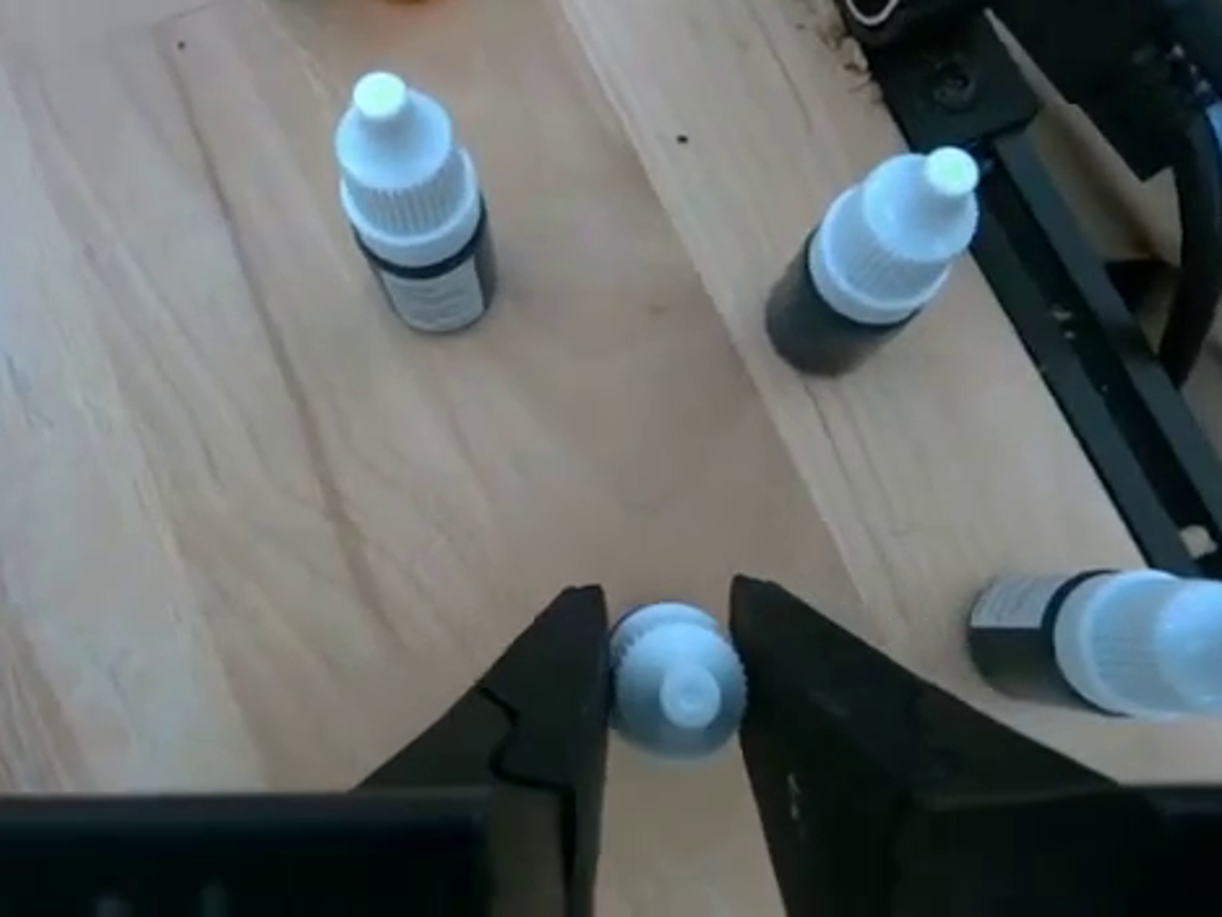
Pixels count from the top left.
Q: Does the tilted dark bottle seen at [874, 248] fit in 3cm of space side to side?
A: yes
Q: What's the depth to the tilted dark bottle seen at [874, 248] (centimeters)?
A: It's roughly 9.9cm from the lens.
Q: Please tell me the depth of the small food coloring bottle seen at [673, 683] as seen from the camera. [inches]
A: 3.4in, roughly.
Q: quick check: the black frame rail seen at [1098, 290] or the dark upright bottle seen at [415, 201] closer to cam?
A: Should be the dark upright bottle.
